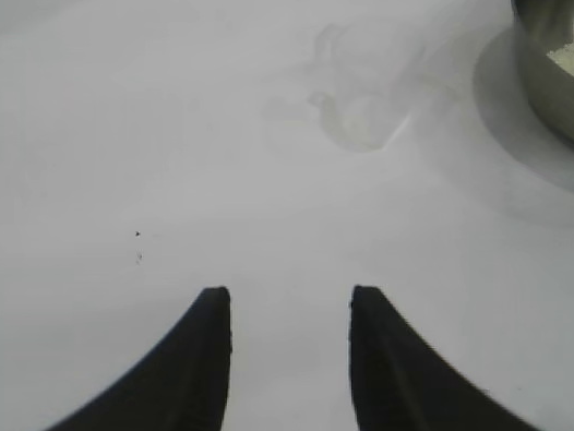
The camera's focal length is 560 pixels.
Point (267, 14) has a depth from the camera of 53.3 centimeters.
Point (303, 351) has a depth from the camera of 34.8 centimeters.
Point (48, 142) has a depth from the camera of 45.8 centimeters.
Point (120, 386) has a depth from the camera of 8.3 centimeters.
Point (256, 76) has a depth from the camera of 48.7 centimeters.
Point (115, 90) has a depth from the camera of 48.8 centimeters.
